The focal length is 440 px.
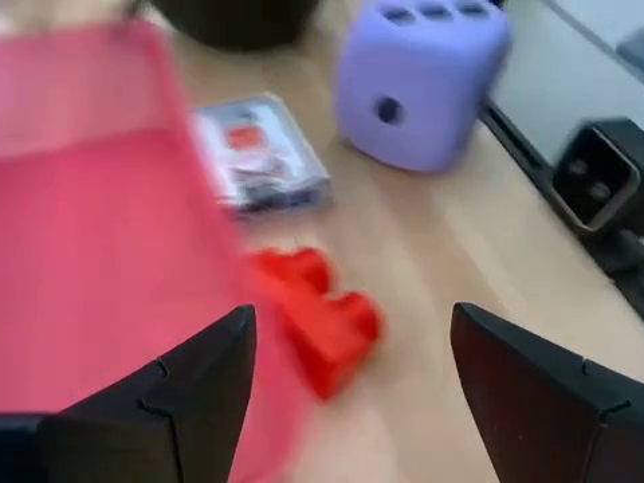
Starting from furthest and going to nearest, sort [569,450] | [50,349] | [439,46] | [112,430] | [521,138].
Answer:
[521,138]
[439,46]
[50,349]
[569,450]
[112,430]

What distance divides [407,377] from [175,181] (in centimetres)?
17.3

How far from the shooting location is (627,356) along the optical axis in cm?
20.4

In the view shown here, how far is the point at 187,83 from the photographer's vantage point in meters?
0.325

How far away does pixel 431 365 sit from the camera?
7.72 inches

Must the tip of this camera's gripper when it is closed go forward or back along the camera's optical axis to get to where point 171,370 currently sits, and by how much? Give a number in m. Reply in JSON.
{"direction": "back", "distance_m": 0.040}

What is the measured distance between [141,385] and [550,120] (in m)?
0.352

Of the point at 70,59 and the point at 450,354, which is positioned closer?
the point at 450,354

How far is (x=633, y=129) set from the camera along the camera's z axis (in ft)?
0.743

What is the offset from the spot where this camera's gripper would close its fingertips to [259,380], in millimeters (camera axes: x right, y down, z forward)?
(-36, 40, 79)

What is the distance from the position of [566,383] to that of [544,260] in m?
0.189

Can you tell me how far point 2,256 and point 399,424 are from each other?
0.214 meters

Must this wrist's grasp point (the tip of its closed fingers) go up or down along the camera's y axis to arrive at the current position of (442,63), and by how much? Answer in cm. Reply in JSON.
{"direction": "up", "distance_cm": 11.2}

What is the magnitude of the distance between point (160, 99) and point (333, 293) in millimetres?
173

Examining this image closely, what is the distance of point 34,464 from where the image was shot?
3.6 centimetres

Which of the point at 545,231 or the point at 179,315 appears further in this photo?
the point at 545,231

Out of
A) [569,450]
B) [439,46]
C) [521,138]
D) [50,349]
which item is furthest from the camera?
[521,138]

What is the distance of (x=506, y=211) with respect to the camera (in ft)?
0.847

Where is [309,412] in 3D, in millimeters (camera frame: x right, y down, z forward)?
(-5, 72, 181)

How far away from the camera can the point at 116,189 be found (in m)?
0.255

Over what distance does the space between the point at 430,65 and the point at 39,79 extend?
21.8 centimetres

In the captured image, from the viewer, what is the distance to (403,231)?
0.245 metres

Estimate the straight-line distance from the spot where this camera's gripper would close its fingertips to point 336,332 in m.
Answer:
0.068

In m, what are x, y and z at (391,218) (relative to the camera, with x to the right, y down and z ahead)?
(0.040, -0.013, 0.251)

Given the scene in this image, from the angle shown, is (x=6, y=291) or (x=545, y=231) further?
(x=545, y=231)

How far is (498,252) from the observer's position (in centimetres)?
23.9

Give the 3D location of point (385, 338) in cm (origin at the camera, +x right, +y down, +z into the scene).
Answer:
(3.0, 4.6, 20.4)
